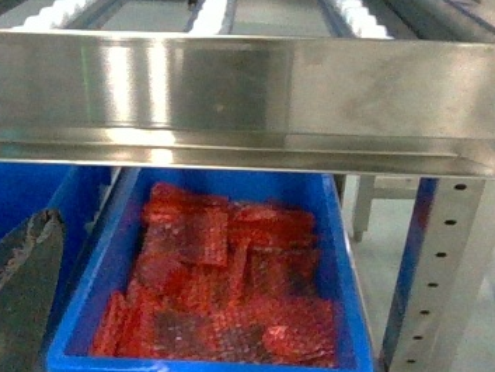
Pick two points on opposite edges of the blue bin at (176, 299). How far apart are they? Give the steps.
Actual span ≈ 34.6 cm
Edge pixels: (73, 299), (358, 299)
Span in pixels = 358 - 73 = 285 px
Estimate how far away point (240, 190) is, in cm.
102.9
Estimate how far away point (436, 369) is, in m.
0.76
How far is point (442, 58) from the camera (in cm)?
35.7
